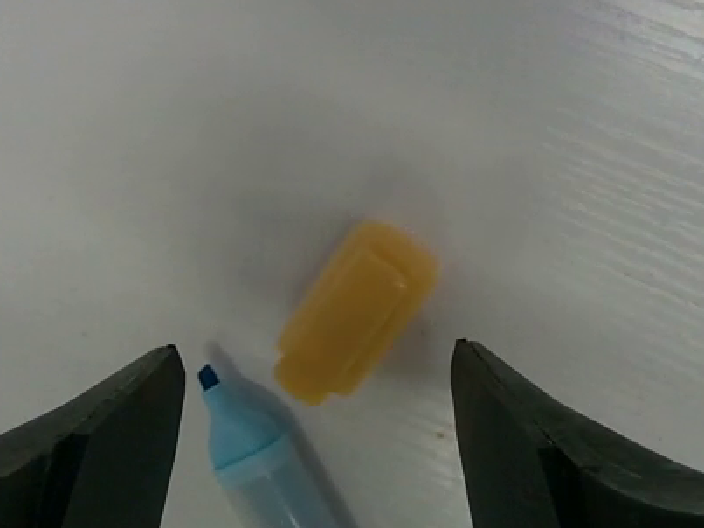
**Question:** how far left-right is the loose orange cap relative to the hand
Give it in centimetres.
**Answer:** right 0.9

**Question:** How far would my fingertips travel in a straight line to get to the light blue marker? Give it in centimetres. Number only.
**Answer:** 5.6

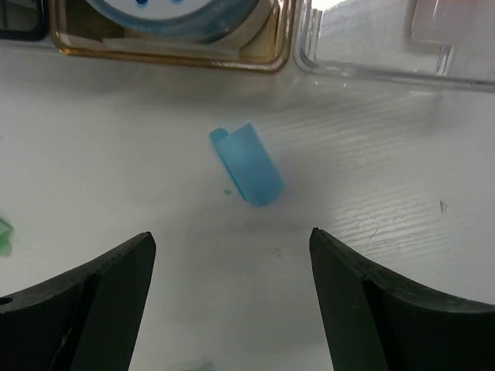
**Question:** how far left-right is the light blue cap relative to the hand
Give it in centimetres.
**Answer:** right 0.7

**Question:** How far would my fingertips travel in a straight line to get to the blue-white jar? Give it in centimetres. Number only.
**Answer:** 9.3

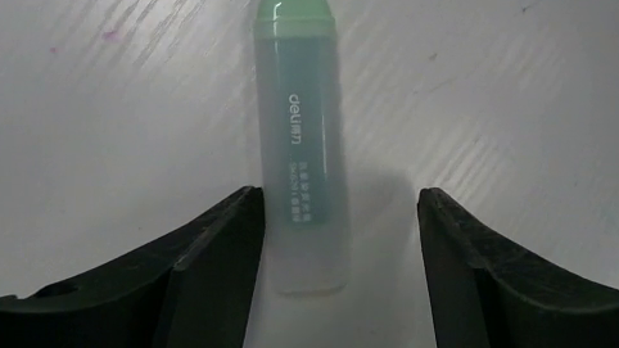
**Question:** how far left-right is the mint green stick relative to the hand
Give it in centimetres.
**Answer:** left 1.0

